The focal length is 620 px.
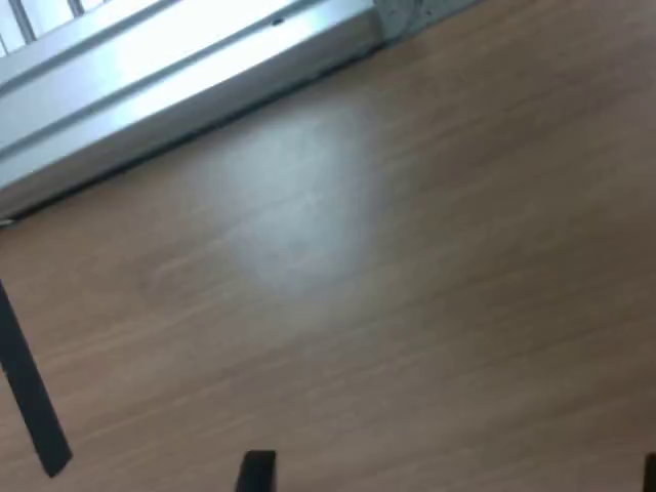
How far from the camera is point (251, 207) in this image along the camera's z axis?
367mm

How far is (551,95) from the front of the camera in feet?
1.093

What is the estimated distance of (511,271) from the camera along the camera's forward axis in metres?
0.343

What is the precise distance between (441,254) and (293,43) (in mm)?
139

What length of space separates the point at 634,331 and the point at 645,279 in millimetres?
28

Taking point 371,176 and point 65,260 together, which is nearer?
point 371,176

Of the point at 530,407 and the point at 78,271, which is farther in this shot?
the point at 78,271

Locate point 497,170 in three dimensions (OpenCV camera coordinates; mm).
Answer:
(92, -42, 341)

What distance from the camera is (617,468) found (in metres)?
0.339

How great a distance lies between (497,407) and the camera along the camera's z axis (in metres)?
0.349

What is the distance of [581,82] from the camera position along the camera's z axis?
0.330 meters

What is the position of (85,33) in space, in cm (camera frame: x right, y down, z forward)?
(-11.9, -10.6, 31.2)

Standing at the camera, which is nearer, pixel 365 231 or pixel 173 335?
pixel 365 231

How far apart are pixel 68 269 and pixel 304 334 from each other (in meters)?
0.154

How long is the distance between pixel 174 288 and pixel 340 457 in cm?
14.1

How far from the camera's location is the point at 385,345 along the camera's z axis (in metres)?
0.358

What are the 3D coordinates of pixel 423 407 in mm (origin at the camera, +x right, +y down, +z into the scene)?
(55, 90, 356)

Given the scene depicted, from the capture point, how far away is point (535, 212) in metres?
0.339

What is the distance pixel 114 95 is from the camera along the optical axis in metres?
0.314

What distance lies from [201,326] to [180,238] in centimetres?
5.5
